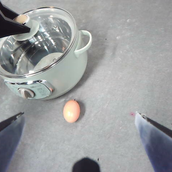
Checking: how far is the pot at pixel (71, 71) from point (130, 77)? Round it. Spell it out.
seven inches
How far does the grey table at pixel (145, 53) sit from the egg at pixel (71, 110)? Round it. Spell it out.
eleven inches
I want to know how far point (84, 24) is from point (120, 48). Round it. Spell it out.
seven inches
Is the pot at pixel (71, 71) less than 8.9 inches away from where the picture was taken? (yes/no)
no
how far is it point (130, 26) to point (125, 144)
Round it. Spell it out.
fifteen inches
